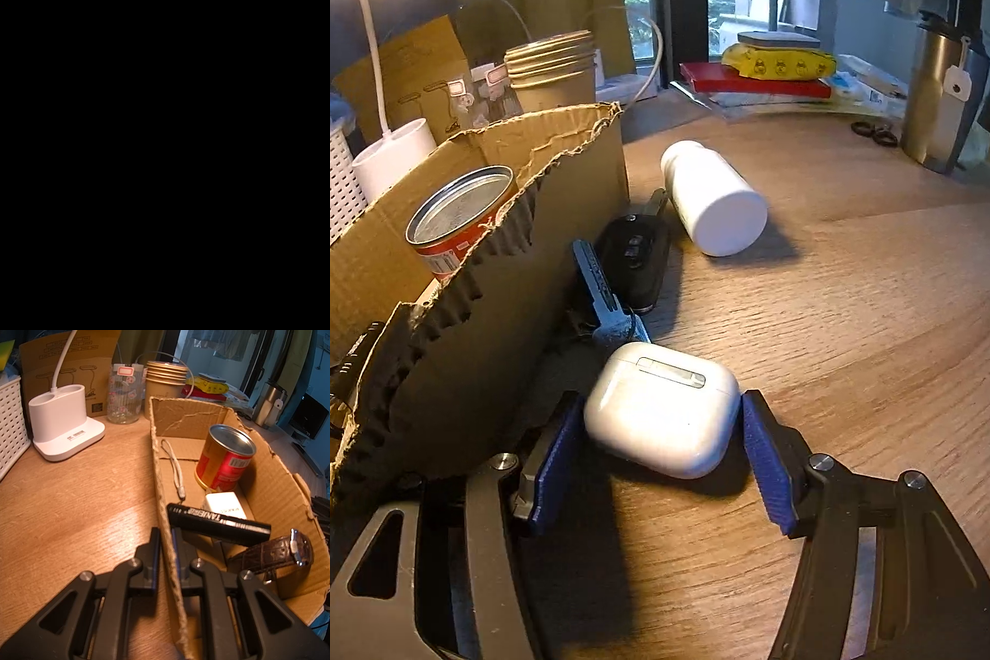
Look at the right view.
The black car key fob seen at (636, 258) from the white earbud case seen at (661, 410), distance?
80mm.
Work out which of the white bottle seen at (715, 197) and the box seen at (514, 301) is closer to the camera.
The box.
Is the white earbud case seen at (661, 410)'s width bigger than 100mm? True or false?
False.
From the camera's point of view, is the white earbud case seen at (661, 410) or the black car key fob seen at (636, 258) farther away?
The black car key fob.
